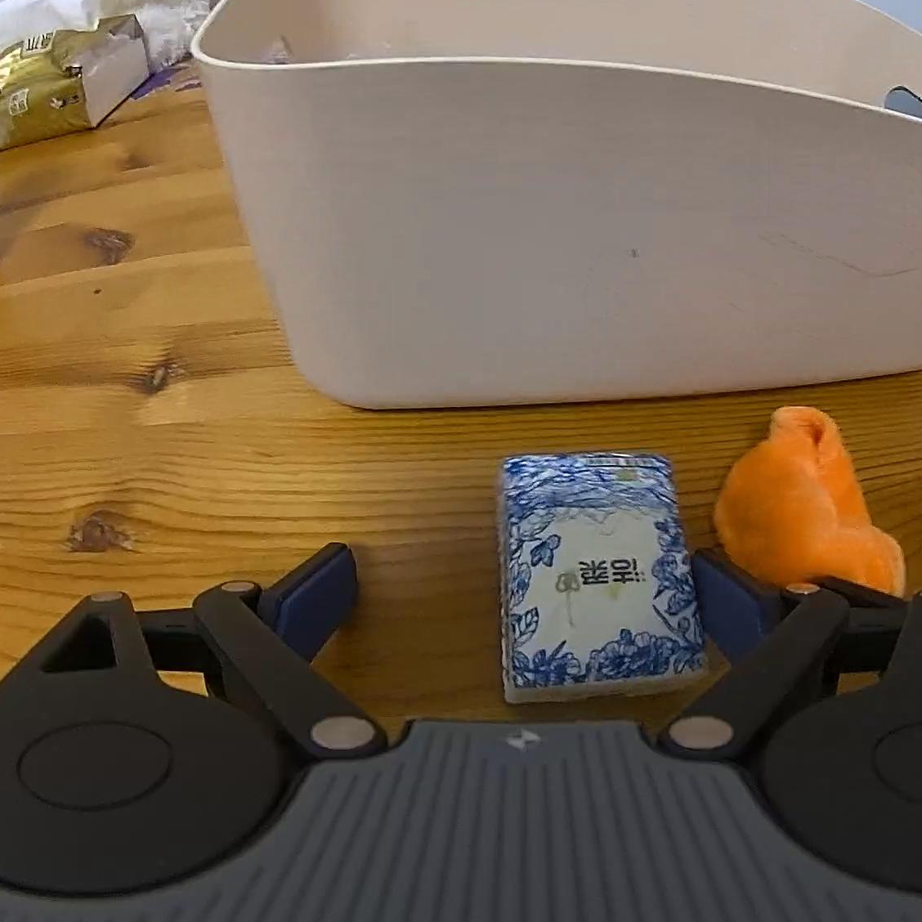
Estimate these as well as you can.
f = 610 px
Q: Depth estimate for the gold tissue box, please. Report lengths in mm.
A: 290
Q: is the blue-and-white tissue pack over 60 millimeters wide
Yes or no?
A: no
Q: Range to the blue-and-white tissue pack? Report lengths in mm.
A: 134
